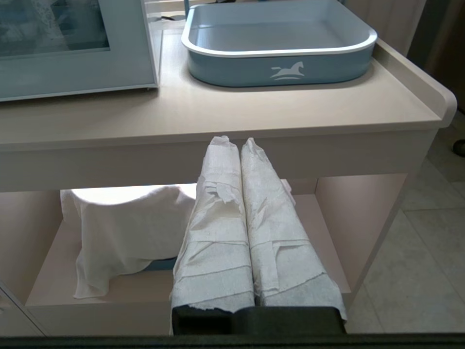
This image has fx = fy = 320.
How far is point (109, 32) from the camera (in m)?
0.464
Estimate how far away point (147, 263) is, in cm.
80.6
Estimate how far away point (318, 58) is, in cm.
50.2
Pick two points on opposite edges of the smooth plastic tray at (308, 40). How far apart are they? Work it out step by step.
Actual size ≈ 31.9 cm
Opposite edges: (186, 46), (376, 38)
Size in the image = √((376 - 186)² + (46 - 38)²) = 190 px
